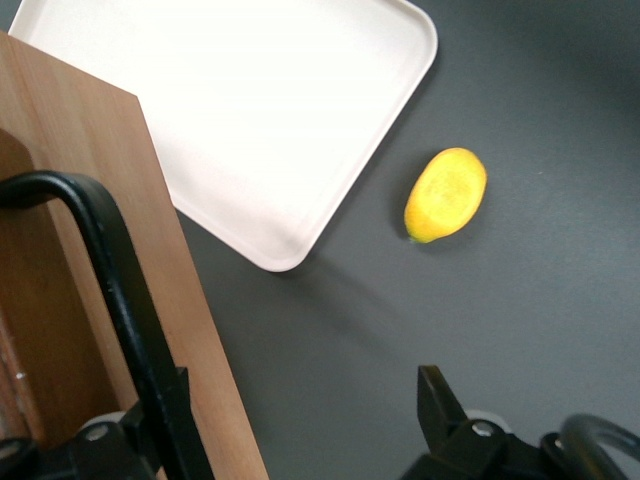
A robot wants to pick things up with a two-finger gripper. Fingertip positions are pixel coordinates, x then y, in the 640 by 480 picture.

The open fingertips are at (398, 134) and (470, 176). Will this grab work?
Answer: No

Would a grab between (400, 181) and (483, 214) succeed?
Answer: Yes

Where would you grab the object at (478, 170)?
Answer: [[403, 179], [480, 215]]

